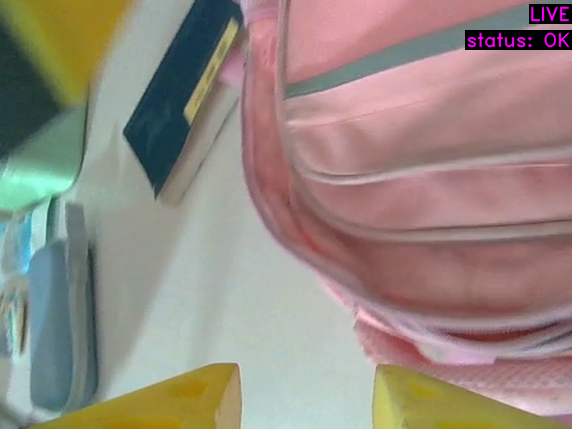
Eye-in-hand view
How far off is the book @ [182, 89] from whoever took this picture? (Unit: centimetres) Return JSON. {"answer_cm": 46.7}
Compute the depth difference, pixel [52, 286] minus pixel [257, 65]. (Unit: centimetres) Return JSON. {"answer_cm": 16.9}
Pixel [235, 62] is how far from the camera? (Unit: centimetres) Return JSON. {"answer_cm": 42.5}
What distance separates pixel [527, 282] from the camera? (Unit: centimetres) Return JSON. {"answer_cm": 20.0}
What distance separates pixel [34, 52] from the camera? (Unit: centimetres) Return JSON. {"answer_cm": 12.0}
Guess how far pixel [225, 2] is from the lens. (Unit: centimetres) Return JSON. {"answer_cm": 44.2}
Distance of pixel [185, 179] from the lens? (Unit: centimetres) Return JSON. {"answer_cm": 46.0}
